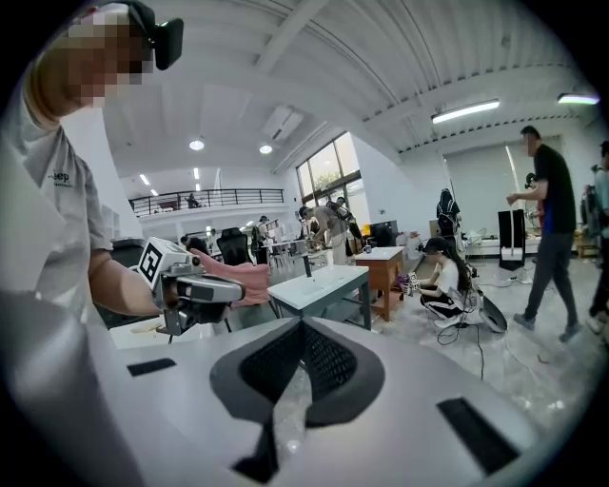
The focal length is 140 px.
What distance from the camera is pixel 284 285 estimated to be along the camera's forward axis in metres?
1.04

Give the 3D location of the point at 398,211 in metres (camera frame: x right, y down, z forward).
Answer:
(2.666, -0.963, 3.558)

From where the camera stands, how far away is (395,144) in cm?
266.1

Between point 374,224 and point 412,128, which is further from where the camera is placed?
point 374,224

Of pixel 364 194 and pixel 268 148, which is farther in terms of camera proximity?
pixel 268 148

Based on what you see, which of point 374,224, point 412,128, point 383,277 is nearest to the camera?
point 383,277

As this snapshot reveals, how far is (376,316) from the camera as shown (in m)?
1.57

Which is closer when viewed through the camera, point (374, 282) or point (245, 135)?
point (374, 282)

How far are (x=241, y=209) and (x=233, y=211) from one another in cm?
37.3

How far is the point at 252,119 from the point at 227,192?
3.34 meters

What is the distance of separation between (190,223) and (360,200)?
7.08 meters

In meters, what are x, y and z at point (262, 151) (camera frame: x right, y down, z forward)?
(-1.801, -4.141, 5.535)

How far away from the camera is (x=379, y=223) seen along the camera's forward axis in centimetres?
367.6

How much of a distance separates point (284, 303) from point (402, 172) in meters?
4.40

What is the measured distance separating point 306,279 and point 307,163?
6685mm

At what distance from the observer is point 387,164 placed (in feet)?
11.39

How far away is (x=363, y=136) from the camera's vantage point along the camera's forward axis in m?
2.06

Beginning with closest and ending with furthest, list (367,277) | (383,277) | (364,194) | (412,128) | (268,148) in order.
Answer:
1. (367,277)
2. (383,277)
3. (412,128)
4. (364,194)
5. (268,148)

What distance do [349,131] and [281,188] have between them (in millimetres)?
6166

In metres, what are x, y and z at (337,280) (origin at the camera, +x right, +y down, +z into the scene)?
(0.240, 0.241, 0.982)

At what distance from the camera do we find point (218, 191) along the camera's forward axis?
590.3cm

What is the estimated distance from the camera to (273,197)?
7370mm

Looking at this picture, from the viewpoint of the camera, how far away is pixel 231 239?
7.346 feet
